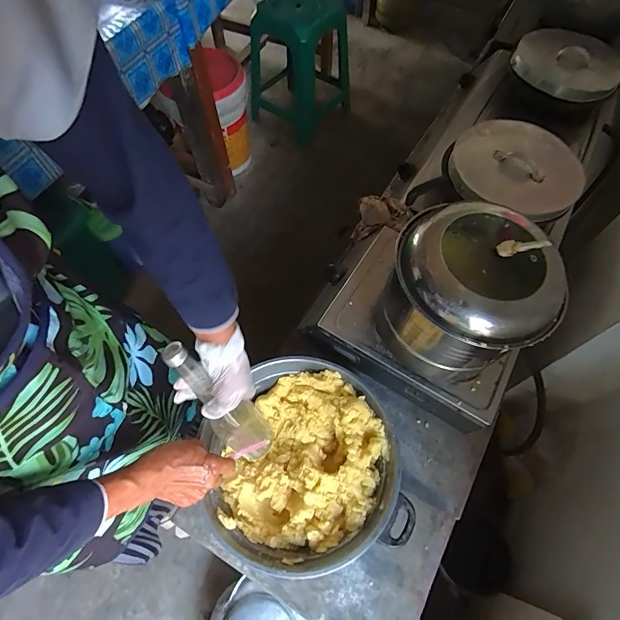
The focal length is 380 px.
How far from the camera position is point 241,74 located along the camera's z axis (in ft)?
4.496

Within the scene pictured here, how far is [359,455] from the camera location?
1.982 ft

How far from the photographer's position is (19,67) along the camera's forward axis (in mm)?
202

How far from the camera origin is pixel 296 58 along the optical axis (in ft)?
4.775

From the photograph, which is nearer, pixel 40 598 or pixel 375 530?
pixel 375 530

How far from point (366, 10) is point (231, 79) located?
1.253 metres

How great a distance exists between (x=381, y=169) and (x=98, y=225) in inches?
48.44

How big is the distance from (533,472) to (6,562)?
1009 millimetres

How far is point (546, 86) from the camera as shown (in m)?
0.852

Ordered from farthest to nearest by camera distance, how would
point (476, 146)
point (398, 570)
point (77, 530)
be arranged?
point (476, 146)
point (398, 570)
point (77, 530)

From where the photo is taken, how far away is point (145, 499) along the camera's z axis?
44.3 cm

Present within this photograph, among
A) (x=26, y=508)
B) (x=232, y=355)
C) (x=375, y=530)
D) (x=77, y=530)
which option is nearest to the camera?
(x=26, y=508)

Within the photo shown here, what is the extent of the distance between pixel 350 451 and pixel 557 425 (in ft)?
1.804

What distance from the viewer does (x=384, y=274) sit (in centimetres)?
73.2

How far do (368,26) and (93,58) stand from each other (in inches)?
89.54

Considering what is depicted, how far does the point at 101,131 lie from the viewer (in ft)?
0.849

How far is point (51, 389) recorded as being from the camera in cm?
35.0

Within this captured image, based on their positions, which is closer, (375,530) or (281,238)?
(375,530)

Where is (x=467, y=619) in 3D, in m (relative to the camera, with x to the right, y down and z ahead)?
(0.363, 0.714, 0.873)

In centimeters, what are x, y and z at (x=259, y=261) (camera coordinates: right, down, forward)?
(-22.9, -22.0, 171.5)

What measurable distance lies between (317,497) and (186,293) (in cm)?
38.9

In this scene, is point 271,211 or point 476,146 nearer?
point 476,146

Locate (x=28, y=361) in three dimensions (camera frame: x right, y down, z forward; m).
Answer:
(-0.243, 0.044, 0.328)
